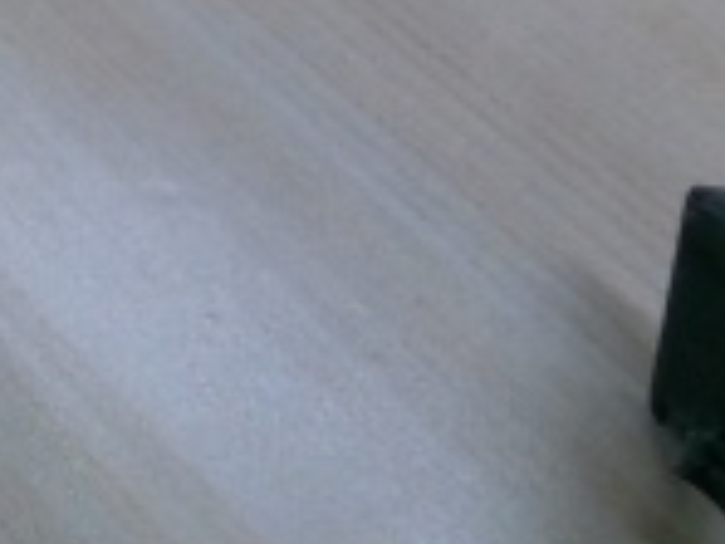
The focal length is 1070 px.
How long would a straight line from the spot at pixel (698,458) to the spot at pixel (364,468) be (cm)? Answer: 2.8
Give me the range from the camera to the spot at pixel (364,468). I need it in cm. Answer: 10.2
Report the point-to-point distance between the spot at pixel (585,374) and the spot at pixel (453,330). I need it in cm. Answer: 1.3
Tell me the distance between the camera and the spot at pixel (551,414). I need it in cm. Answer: 10.8
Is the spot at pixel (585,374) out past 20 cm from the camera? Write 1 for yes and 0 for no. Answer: 0
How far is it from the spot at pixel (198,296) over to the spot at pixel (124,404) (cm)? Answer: 1.3
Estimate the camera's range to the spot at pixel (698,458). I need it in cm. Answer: 10.1
